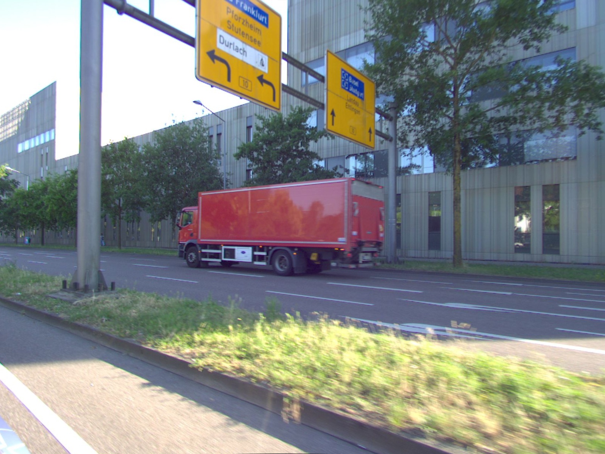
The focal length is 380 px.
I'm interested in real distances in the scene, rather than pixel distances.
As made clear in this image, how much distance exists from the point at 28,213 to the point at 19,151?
39.9m

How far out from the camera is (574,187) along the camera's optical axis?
20.3 meters

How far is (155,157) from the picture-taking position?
26.5 metres

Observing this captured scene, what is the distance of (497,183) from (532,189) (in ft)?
5.69

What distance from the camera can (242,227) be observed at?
1528 centimetres

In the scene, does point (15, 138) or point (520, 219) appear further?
point (15, 138)

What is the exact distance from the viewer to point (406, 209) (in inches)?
534

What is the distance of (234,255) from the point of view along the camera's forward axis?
638 inches

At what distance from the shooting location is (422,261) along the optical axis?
21.3m

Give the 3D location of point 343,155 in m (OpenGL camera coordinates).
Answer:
(3.09, 5.23, -28.49)

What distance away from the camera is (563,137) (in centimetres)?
2071

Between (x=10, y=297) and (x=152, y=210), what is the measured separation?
2320 centimetres

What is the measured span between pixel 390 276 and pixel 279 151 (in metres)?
13.1

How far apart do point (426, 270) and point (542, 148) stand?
10.9 metres

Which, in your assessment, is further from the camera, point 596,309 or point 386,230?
point 386,230

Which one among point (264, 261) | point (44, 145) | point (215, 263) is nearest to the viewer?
point (264, 261)

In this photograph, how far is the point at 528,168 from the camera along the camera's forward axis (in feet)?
70.4

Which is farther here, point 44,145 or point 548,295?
point 44,145

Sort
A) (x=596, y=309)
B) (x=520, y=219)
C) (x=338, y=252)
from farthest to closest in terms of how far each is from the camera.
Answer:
(x=520, y=219)
(x=338, y=252)
(x=596, y=309)

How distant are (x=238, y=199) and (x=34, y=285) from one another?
8.08 m

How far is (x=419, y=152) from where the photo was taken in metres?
20.7

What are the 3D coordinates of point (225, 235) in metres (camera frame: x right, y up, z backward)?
(-3.30, -0.36, -15.92)

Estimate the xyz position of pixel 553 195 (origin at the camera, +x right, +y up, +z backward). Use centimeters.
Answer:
(1337, 161, -2083)
